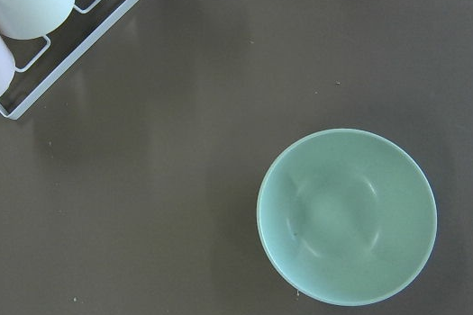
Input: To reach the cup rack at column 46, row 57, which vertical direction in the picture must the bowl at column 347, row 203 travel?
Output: up
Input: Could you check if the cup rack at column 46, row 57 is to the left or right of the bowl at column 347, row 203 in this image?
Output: left
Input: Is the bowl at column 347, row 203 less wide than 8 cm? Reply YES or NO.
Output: NO
